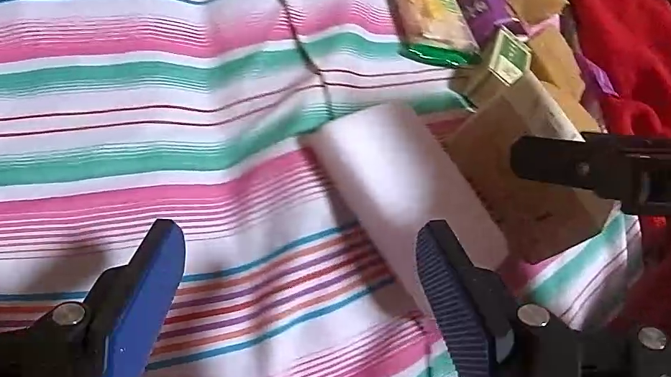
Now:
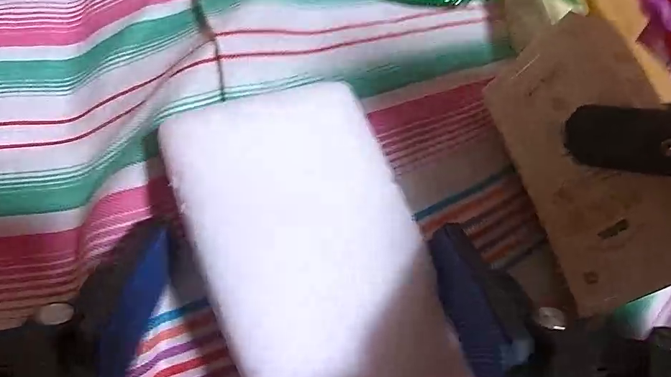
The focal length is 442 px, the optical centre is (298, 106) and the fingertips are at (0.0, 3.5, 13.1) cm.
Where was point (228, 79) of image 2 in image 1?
[332, 99]
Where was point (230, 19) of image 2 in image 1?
[326, 61]
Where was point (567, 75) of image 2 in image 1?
[516, 116]
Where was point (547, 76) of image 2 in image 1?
[503, 116]
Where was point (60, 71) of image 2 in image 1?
[200, 76]
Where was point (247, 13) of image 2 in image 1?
[335, 58]
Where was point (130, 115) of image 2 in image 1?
[263, 112]
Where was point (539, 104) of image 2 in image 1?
[496, 133]
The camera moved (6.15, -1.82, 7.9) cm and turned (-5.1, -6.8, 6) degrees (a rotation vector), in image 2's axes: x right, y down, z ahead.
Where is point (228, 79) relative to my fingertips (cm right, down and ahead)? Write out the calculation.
Same point in image 1: (332, 99)
Lens distortion: small
Corrected for the turn = (332, 99) rotated by (5.1, 6.8, -6) degrees = (383, 53)
Disparity in x = 383 − 228 = 155 px
Pixels from centre = 383 − 298 = 85 px
Depth = (focal length × move right − pixels from centre × move ahead) / disparity = (442 × 6.15 − 85 × 7.9) / 155 = (2718.3 − 671.5) / 155 = 2046.8 / 155 = 13.2 cm
Right of the camera = (x − centre x) × depth / focal length = (228 − 298) × 13.2 / 442 = -2.1 cm
Down from the camera = (y − centre y) × depth / focal length = (79 − 106) × 13.2 / 442 = -0.8 cm
From the fingertips = (right, down, depth) − fingertips = (-2.1, -0.8, 13.2) − (0.0, 3.5, 13.1) = (-2.1, -4.3, 0.1) cm
Would closing now pinch that exact spot? no
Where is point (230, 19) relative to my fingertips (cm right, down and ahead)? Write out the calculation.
Same point in image 1: (326, 61)
Lens distortion: small
Corrected for the turn = (326, 61) rotated by (5.1, 6.8, -6) degrees = (373, 14)
Disparity in x = 373 − 230 = 143 px
Pixels from centre = 373 − 298 = 75 px
Depth = (focal length × move right − pixels from centre × move ahead) / disparity = (442 × 6.15 − 75 × 7.9) / 143 = (2718.3 − 592.5) / 143 = 2125.8 / 143 = 14.9 cm
Right of the camera = (x − centre x) × depth / focal length = (230 − 298) × 14.9 / 442 = -2.3 cm
Down from the camera = (y − centre y) × depth / focal length = (19 − 106) × 14.9 / 442 = -2.9 cm
From the fingertips = (right, down, depth) − fingertips = (-2.3, -2.9, 14.9) − (0.0, 3.5, 13.1) = (-2.3, -6.4, 1.8) cm
Would closing now pinch that exact spot? no
